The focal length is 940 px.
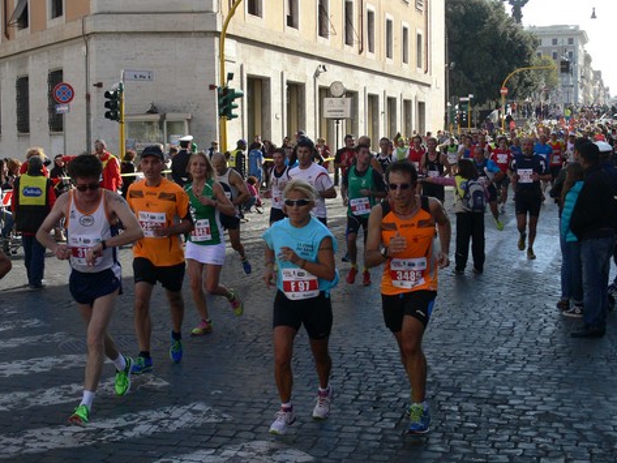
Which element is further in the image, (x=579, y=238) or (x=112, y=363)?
(x=579, y=238)

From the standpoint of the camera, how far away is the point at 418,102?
48857 mm

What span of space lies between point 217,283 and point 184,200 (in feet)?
3.98

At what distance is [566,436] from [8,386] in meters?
3.99

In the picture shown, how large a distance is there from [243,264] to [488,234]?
244 inches

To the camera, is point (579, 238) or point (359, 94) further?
point (359, 94)

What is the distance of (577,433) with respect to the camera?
5767 millimetres

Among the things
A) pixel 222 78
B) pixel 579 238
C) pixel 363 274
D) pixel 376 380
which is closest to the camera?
pixel 376 380

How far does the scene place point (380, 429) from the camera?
5.86m

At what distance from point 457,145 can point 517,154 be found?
12.5 meters

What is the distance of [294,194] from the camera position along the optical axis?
5931 mm

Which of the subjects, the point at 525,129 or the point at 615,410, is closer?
the point at 615,410

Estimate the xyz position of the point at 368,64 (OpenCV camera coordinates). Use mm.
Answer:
(2576, -7175, 40441)

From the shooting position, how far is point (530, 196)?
14.4 m

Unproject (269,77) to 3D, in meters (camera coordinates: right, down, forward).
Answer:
(-1.29, -5.09, 31.02)

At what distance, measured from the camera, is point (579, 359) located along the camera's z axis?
7.76m

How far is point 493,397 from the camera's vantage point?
663cm

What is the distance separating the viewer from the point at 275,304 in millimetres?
5995

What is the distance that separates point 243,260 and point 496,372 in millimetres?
5963

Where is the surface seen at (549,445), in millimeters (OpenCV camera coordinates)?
(1408, 1249, 5558)

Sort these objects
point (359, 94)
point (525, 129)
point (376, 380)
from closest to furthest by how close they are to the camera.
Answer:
1. point (376, 380)
2. point (359, 94)
3. point (525, 129)

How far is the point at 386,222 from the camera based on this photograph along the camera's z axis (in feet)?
19.6

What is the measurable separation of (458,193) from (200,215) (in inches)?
209
